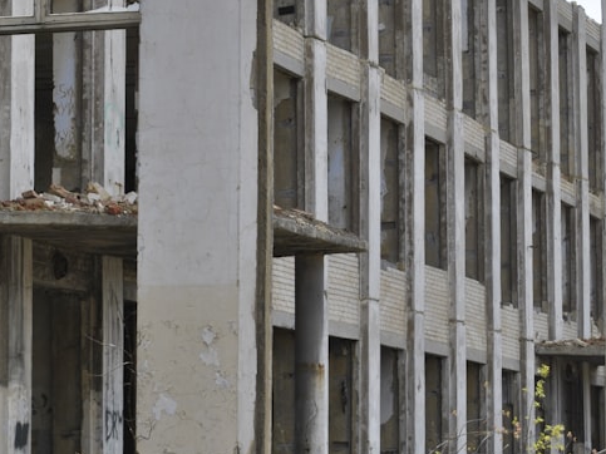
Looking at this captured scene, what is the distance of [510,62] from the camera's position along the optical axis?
102ft

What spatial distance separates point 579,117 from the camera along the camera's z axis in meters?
34.7

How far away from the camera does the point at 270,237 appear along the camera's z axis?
9.62 metres

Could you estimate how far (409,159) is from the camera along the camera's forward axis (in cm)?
2607

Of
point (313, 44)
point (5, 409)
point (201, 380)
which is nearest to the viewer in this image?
point (201, 380)

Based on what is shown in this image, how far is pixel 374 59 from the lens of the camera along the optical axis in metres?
24.7

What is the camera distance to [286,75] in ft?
74.5

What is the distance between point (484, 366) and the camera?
96.6 feet

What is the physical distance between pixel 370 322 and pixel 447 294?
3641 millimetres

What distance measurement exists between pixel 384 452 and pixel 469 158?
569 cm

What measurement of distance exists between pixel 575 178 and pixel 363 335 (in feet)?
38.6

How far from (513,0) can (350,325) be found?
9.58m

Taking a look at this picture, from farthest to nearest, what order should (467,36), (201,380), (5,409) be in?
(467,36), (5,409), (201,380)

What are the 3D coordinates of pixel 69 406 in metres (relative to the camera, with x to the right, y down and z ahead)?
(-2.57, 1.98, 19.49)

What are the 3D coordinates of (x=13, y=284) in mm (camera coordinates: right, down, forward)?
(-2935, 579, 17847)

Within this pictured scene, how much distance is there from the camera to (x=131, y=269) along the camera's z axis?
20.4 m

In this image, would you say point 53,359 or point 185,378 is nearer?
point 185,378

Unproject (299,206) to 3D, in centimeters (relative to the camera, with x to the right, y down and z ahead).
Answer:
(-5, -27, 2301)

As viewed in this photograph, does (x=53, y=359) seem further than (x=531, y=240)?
No

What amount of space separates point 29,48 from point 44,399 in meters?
4.05

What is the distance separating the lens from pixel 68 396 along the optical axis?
19.5 meters

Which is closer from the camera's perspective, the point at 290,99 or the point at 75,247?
the point at 75,247

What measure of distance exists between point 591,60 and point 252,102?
28252 mm
